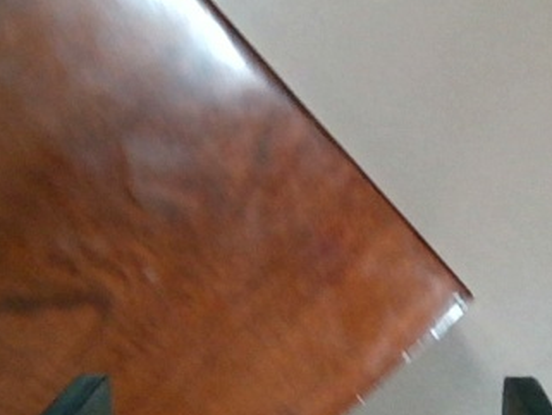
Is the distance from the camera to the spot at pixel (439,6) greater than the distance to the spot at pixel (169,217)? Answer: yes
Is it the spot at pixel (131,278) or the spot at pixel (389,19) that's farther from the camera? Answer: the spot at pixel (389,19)
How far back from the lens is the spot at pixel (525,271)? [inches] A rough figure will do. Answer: approx. 19 inches
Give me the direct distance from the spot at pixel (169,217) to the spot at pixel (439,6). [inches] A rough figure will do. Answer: approx. 12 inches
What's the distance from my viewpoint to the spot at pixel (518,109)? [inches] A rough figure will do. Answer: approx. 19 inches
